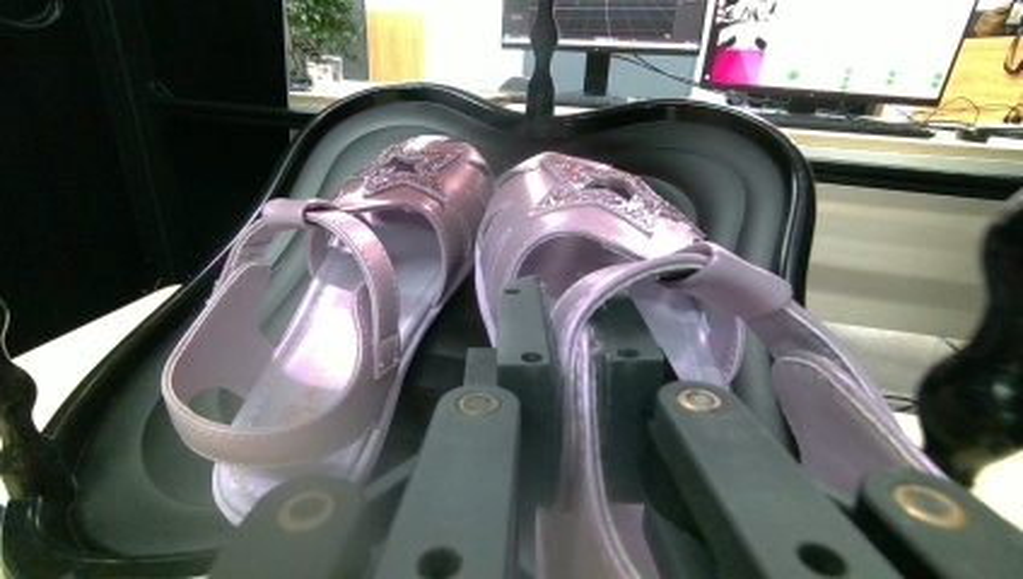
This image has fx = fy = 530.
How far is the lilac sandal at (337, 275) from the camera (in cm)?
20.2
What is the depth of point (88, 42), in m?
1.17
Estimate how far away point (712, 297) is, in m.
0.10
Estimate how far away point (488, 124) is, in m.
0.31
